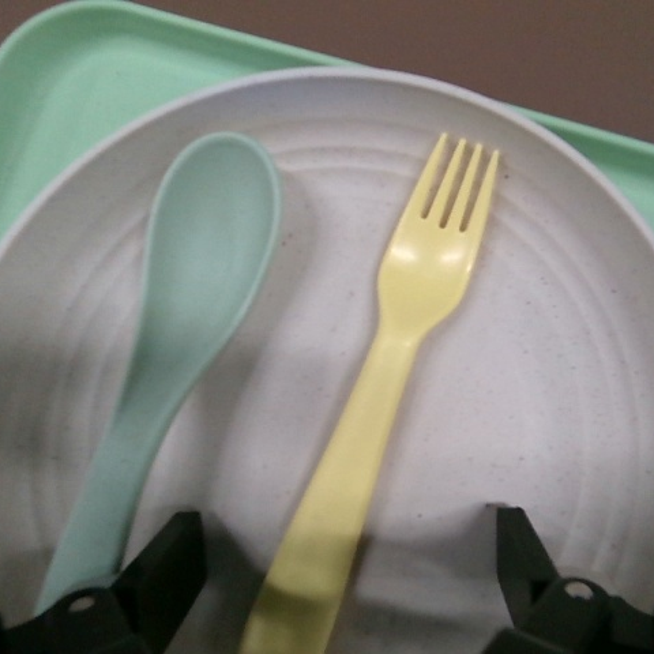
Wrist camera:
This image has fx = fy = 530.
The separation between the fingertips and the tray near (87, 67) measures 6.7 in.
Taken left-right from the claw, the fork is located 0.9 in to the right.
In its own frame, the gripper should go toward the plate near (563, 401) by 2.4 in to the right and 1.6 in up.
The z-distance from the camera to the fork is 5.9 in.
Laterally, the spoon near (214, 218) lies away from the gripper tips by 1.4 in to the left.
